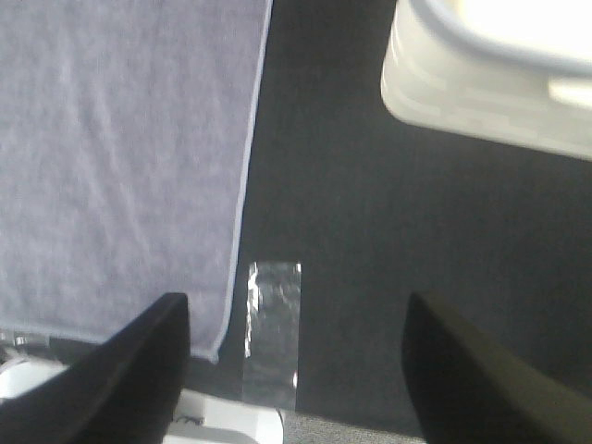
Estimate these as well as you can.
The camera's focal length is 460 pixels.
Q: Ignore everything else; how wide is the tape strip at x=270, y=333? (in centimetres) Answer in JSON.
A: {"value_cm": 4}
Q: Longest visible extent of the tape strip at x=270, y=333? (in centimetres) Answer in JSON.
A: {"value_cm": 12}
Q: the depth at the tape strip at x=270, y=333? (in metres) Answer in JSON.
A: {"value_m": 0.39}
